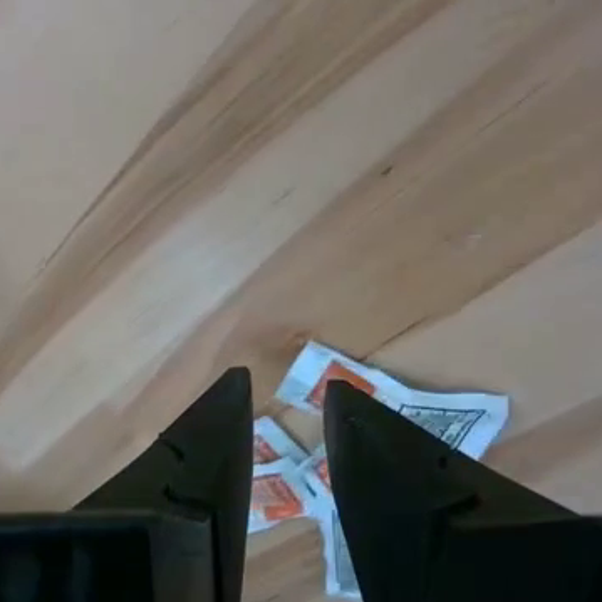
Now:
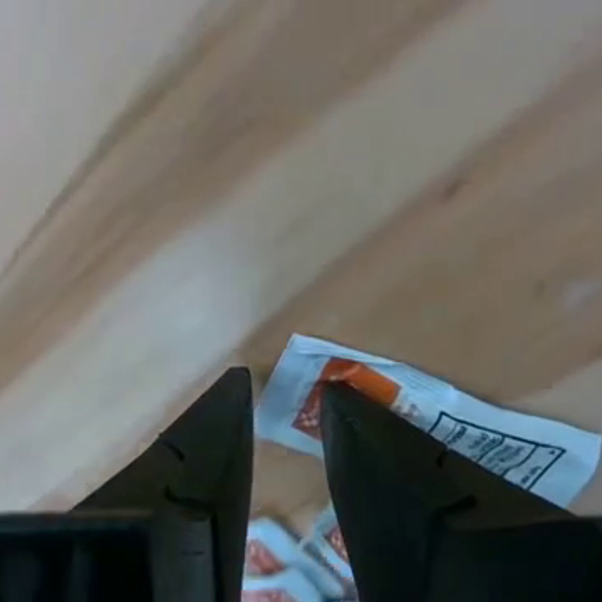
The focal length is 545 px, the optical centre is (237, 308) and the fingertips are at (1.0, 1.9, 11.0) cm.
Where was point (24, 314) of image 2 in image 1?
[83, 264]
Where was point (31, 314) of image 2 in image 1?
[88, 264]
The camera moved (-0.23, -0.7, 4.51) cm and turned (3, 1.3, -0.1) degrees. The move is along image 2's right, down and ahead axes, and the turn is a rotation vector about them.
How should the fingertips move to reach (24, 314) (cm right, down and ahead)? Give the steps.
In image 1: (83, 264)
Lens distortion: small
Corrected for the turn = (83, 264) rotated by (-3, -1.3, 0.1) degrees = (70, 292)
Shift in x = 70 - 24 = 46 px
Pixels from centre = 70 - 237 = -167 px
Depth = (focal length * move right - pixels from centre * move ahead) / shift = (545 * (-0.23) - (-167) * 4.51) / 46 = (-125.35 - (-753.17)) / 46 = 627.82 / 46 = 13.6 cm
Right of the camera = (x - centre x) * depth / focal length = (24 - 237) * 13.6 / 545 = -5.3 cm
Down from the camera = (y - centre y) * depth / focal length = (314 - 308) * 13.6 / 545 = 0.1 cm
Offset = (right, down, depth) - fingertips = (-5.3, 0.1, 13.6) - (1.0, 1.9, 11.0) = (-6.3, -1.8, 2.6) cm
Would the fingertips close on that exact spot? no
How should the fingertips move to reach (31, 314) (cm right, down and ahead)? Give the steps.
In image 1: (88, 264)
Lens distortion: small
Corrected for the turn = (88, 264) rotated by (-3, -1.3, 0.1) degrees = (75, 292)
Shift in x = 75 - 31 = 44 px
Pixels from centre = 75 - 237 = -162 px
Depth = (focal length * move right - pixels from centre * move ahead) / shift = (545 * (-0.23) - (-162) * 4.51) / 44 = (-125.35 - (-730.62)) / 44 = 605.27 / 44 = 13.8 cm
Right of the camera = (x - centre x) * depth / focal length = (31 - 237) * 13.8 / 545 = -5.2 cm
Down from the camera = (y - centre y) * depth / focal length = (314 - 308) * 13.8 / 545 = 0.2 cm
Offset = (right, down, depth) - fingertips = (-5.2, 0.2, 13.8) - (1.0, 1.9, 11.0) = (-6.2, -1.7, 2.8) cm
Would the fingertips close on that exact spot? no
